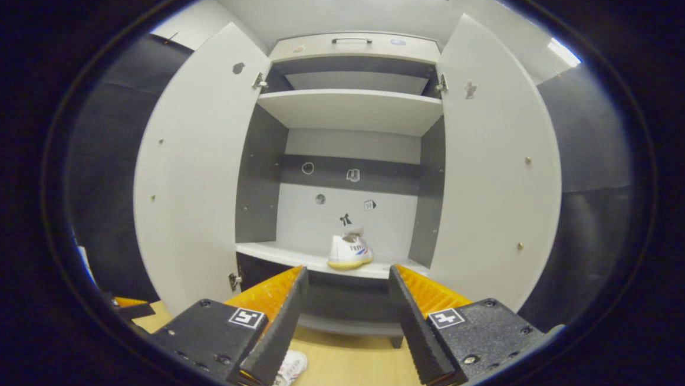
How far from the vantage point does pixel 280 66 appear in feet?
1.451

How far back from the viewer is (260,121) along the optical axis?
1.533 feet

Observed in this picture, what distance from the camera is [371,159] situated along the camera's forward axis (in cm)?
62.5

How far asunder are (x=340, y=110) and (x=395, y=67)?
0.233 m

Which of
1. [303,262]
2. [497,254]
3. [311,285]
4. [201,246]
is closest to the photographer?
[497,254]

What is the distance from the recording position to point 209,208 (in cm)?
31.3

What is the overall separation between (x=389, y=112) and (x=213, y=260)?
602 mm

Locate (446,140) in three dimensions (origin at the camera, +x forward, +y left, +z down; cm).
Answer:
(34.3, -22.0, -12.8)

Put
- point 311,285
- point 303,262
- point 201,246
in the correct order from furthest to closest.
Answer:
point 311,285
point 303,262
point 201,246

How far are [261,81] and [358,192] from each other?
0.491 meters

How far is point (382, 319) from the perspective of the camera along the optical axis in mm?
411

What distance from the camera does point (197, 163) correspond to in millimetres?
269

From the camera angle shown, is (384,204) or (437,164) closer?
(437,164)

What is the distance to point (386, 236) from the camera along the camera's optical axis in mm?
604

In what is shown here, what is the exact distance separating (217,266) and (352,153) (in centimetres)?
55.6

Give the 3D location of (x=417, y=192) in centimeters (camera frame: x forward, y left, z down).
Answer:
(59.6, -25.1, -0.4)

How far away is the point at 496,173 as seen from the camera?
0.178m

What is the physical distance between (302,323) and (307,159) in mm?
589

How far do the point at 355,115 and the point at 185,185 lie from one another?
479 millimetres

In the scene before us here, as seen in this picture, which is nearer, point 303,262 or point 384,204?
point 303,262

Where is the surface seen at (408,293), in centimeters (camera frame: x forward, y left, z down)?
(9.6, -4.0, 7.0)

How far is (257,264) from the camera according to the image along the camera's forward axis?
0.502 metres

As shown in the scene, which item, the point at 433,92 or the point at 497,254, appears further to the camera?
the point at 433,92
